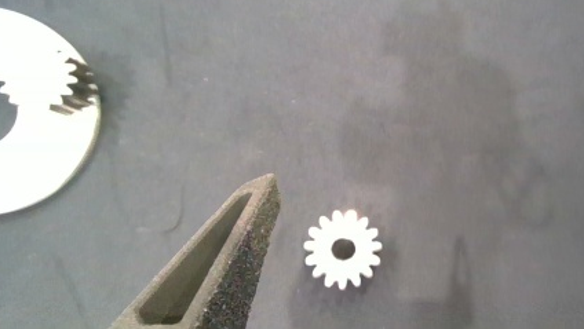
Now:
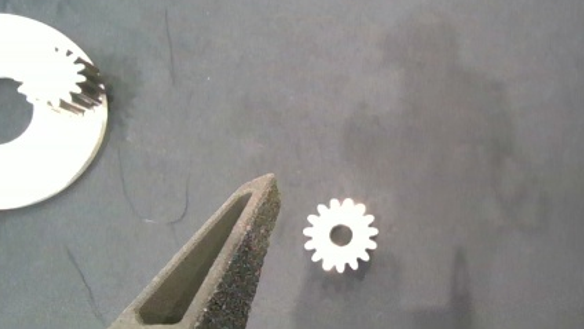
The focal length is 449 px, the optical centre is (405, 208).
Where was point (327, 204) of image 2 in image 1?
[329, 216]
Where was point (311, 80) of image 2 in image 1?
[314, 83]
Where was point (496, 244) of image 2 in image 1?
[504, 258]
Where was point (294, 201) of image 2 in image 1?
[294, 211]
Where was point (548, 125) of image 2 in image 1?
[561, 135]
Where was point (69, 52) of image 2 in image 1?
[59, 51]
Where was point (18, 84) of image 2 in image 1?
[0, 84]
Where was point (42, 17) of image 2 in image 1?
[29, 11]
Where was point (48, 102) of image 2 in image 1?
[35, 103]
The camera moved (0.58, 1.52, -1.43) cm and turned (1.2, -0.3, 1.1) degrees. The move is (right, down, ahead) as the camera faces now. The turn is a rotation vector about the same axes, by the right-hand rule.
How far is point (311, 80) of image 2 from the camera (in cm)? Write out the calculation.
Same point in image 1: (314, 83)
Lens distortion: small
Corrected for the turn = (314, 83) rotated by (-1.2, 0.3, -1.1) degrees = (315, 95)
Parallax in y = 95 - 80 = 15 px
Pixels from centre = 95 - 208 = -113 px
Depth = (focal length × move down - pixels from centre × move ahead) / parallax = (449 × 1.52 - (-113) × (-1.43)) / 15 = (682.48 - 161.59) / 15 = 520.89 / 15 = 34.7 cm
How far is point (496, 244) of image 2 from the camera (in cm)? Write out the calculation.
Same point in image 1: (504, 258)
Lens distortion: small
Corrected for the turn = (504, 258) rotated by (-1.2, 0.3, -1.1) degrees = (508, 266)
Parallax in y = 266 - 244 = 22 px
Pixels from centre = 266 - 208 = 58 px
Depth = (focal length × move down - pixels from centre × move ahead) / parallax = (449 × 1.52 - 58 × (-1.43)) / 22 = (682.48 - (-82.94)) / 22 = 765.42 / 22 = 34.8 cm
